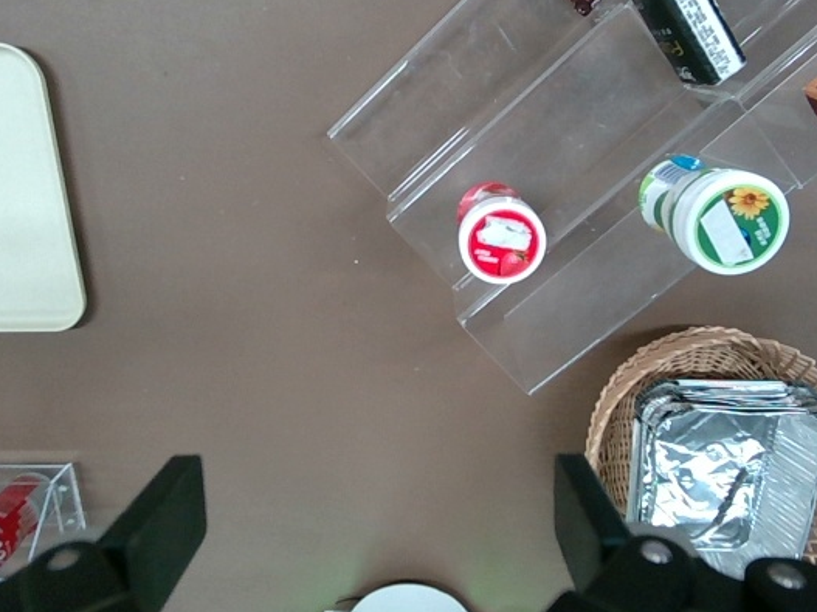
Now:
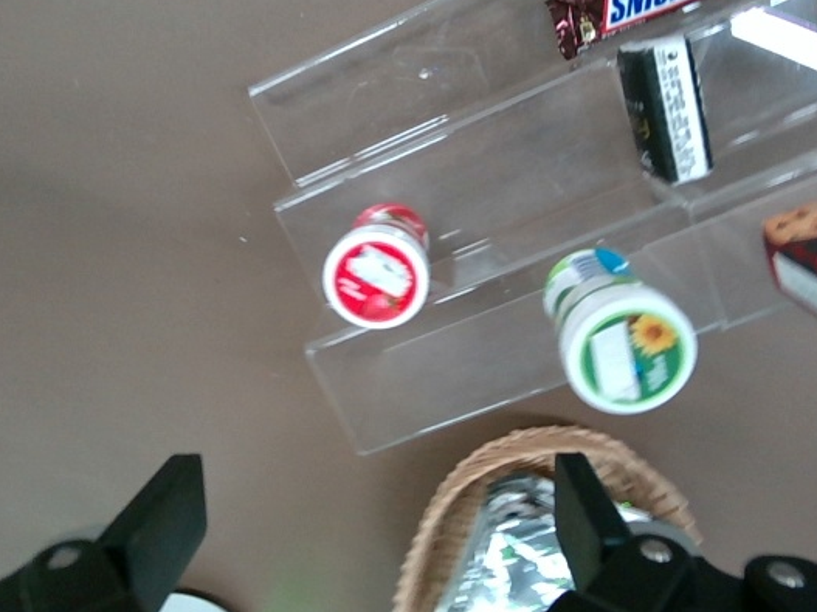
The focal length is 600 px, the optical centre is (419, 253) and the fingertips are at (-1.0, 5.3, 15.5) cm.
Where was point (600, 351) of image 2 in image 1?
[711, 229]
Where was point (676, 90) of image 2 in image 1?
[695, 8]
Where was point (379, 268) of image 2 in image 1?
[503, 232]
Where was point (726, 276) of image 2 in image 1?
[787, 144]
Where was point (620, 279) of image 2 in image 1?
[703, 171]
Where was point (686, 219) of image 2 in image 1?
[737, 108]
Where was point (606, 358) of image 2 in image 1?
[718, 232]
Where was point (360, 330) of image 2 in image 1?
[502, 288]
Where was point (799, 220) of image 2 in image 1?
out of view
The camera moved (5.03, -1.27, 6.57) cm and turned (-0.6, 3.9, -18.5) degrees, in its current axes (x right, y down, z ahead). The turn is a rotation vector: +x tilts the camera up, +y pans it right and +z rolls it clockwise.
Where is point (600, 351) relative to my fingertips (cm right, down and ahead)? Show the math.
Match in image 1: (711, 229)
Lens distortion: small
Corrected for the turn = (711, 229) rotated by (0.6, -3.9, 18.5) degrees = (656, 308)
Parallax in x = 656 - 600 = 56 px
Pixels from centre = 656 - 419 = 237 px
Depth = (focal length * move right - pixels from centre * move ahead) / parallax = (600 * 5.03 - 237 * 6.57) / 56 = (3018 - 1557.09) / 56 = 1460.91 / 56 = 26.1 cm
Right of the camera = (x - centre x) * depth / focal length = (600 - 419) * 26.1 / 600 = 7.9 cm
Down from the camera = (y - centre y) * depth / focal length = (351 - 253) * 26.1 / 600 = 4.3 cm
From the fingertips = (right, down, depth) - fingertips = (7.9, 4.3, 26.1) - (-1.0, 5.3, 15.5) = (8.9, -1.0, 10.6) cm
Between the fingers? no
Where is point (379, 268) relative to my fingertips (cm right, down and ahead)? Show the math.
Match in image 1: (503, 232)
Lens distortion: small
Corrected for the turn = (503, 232) rotated by (0.6, -3.9, 18.5) degrees = (466, 247)
Parallax in x = 466 - 379 = 87 px
Pixels from centre = 466 - 419 = 47 px
Depth = (focal length * move right - pixels from centre * move ahead) / parallax = (600 * 5.03 - 47 * 6.57) / 87 = (3018 - 308.79) / 87 = 2709.21 / 87 = 31.1 cm
Right of the camera = (x - centre x) * depth / focal length = (379 - 419) * 31.1 / 600 = -2.1 cm
Down from the camera = (y - centre y) * depth / focal length = (268 - 253) * 31.1 / 600 = 0.8 cm
From the fingertips = (right, down, depth) - fingertips = (-2.1, 0.8, 31.1) - (-1.0, 5.3, 15.5) = (-1.1, -4.5, 15.6) cm
Between the fingers? no
